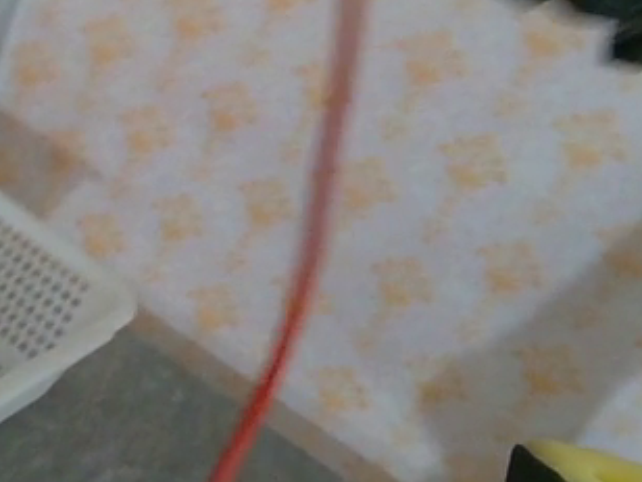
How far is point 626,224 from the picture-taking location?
68.3cm

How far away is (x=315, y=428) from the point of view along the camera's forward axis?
2.632 ft

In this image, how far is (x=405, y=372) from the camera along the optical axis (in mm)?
768

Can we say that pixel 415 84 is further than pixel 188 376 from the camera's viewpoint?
No

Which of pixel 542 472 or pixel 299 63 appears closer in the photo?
pixel 542 472

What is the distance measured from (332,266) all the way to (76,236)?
10.92 inches

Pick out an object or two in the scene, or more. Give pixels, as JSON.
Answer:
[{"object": "red cable", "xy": [315, 245]}]

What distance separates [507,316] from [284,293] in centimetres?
20.0

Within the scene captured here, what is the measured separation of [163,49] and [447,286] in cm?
33.9

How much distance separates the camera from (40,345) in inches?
24.86

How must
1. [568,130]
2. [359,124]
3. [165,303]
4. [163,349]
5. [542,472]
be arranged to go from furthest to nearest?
[165,303] > [163,349] > [359,124] > [568,130] > [542,472]

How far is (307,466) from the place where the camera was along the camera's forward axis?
0.725 metres

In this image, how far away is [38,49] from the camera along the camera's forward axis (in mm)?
795

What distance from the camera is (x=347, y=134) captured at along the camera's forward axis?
28.67 inches

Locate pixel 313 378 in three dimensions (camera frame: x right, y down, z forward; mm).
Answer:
(-9, 130, 797)

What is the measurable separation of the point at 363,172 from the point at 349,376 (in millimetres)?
194

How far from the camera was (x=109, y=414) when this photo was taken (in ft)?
2.148

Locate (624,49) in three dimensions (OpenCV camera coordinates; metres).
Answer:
(0.072, -0.046, 0.204)
